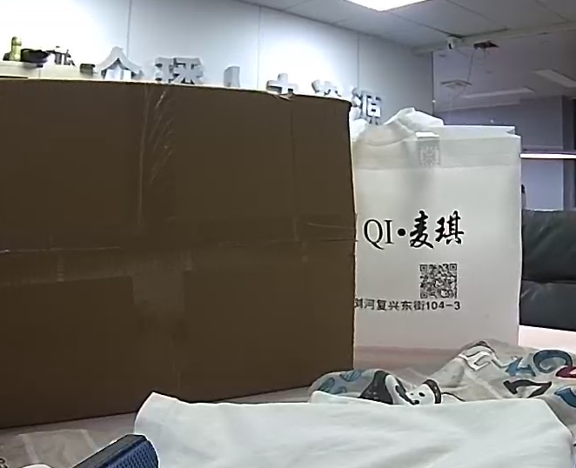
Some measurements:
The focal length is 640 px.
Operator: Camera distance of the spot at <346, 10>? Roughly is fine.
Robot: 504 centimeters
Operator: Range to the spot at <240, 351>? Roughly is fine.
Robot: 58 centimeters
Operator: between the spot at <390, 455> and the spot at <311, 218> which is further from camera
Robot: the spot at <311, 218>
